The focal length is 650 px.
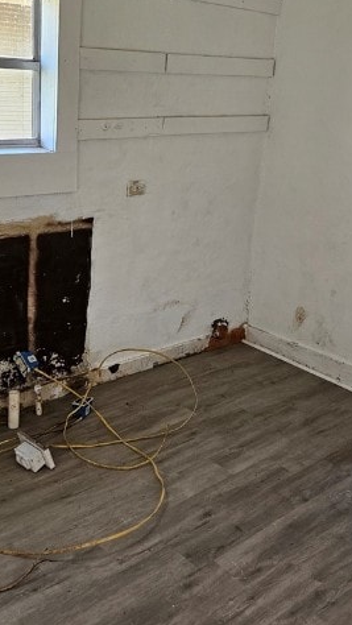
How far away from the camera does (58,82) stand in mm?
2851

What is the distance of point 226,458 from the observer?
304 cm

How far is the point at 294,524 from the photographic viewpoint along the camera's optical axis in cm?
264

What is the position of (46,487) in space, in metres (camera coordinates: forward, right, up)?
(2.76, -0.54, -0.72)

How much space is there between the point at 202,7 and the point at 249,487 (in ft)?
7.89

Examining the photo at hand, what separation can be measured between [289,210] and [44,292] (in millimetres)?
1600

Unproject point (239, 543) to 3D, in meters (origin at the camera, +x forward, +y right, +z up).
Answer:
(2.52, 0.24, -0.86)

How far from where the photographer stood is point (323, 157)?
3.65 meters

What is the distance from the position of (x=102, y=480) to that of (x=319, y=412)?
1.28m

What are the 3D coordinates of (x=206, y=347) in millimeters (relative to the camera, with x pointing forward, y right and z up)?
(4132, 191, -216)

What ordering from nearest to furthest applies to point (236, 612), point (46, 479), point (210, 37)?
point (236, 612) → point (46, 479) → point (210, 37)

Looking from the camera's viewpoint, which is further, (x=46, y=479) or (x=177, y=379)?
(x=177, y=379)

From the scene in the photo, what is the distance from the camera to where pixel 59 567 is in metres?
2.34

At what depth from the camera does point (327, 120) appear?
3582 mm

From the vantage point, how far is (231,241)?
4.02 metres

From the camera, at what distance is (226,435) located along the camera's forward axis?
3.22 meters

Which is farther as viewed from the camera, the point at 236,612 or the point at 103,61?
the point at 103,61

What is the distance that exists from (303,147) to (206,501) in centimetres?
211

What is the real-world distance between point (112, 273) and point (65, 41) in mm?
1207

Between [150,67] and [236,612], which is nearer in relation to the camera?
[236,612]

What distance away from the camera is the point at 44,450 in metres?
2.86

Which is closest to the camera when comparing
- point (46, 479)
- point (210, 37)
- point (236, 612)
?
point (236, 612)

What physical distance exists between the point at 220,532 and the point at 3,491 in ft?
2.94
